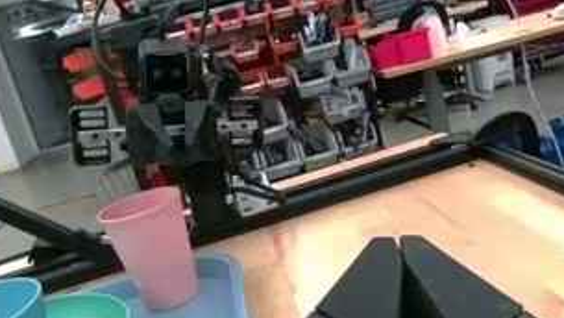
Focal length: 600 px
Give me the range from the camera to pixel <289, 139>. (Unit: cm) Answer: 247.4 cm
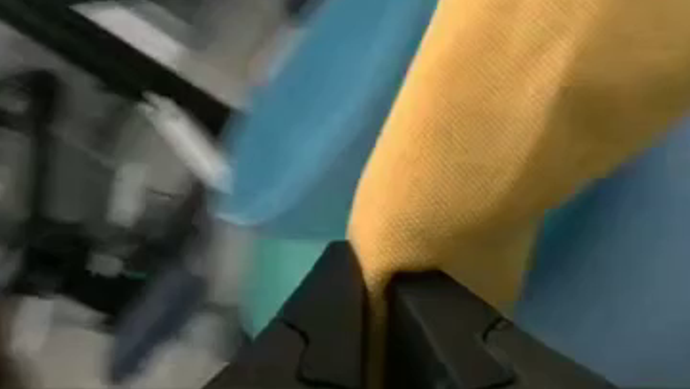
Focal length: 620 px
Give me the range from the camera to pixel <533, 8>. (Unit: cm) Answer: 9.2 cm
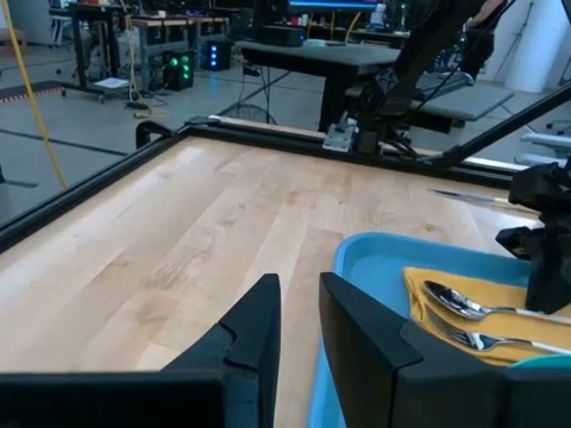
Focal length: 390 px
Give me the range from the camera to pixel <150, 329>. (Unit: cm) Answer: 33.7 cm
